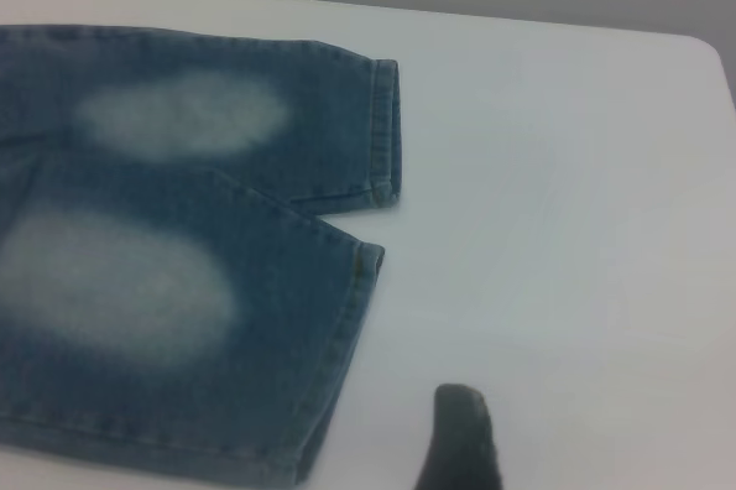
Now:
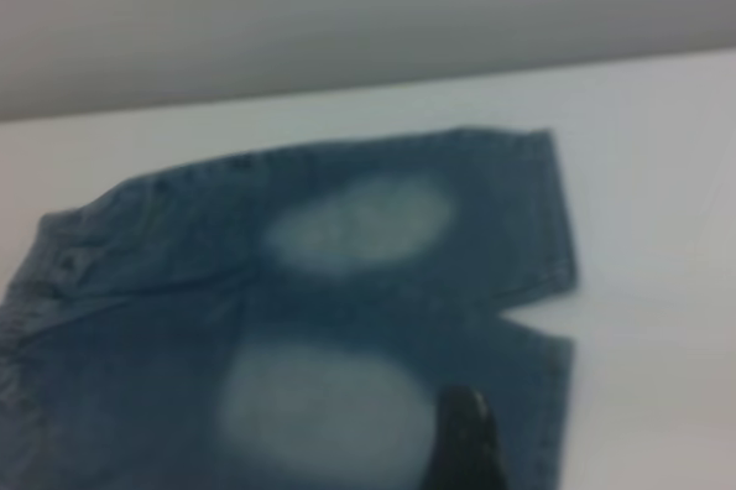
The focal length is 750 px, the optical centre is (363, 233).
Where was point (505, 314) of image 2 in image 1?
[321, 218]
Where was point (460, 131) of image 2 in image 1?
[307, 46]
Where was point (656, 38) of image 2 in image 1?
[504, 5]
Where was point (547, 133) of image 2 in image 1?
[393, 62]
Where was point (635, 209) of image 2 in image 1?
[460, 143]
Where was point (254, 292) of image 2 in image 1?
[54, 161]
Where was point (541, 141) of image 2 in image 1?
[385, 68]
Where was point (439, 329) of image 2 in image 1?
[252, 222]
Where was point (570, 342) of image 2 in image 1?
[380, 249]
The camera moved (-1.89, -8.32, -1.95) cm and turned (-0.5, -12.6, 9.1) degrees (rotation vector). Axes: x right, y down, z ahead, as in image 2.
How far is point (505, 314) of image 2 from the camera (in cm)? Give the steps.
In image 1: (321, 218)
Lens distortion: small
Without the rotation = (321, 218) rotated by (0.5, 12.6, -9.1) degrees = (484, 205)
Parallax in y = 205 - 314 = -109 px
Pixels from centre = 205 - 233 = -28 px
Depth = (focal length * move down - pixels from centre * move ahead) / parallax = (750 * (-8.32) - (-28) * (-1.95)) / (-109) = (-6240 - 54.6) / (-109) = -6294.6 / (-109) = 57.7 cm
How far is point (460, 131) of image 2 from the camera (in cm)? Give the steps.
In image 1: (307, 46)
Lens distortion: small
Without the rotation = (307, 46) rotated by (0.5, 12.6, -9.1) degrees = (442, 36)
Parallax in y = 36 - 131 = -95 px
Pixels from centre = 36 - 233 = -197 px
Depth = (focal length * move down - pixels from centre * move ahead) / parallax = (750 * (-8.32) - (-197) * (-1.95)) / (-95) = (-6240 - 384.15) / (-95) = -6624.15 / (-95) = 69.7 cm
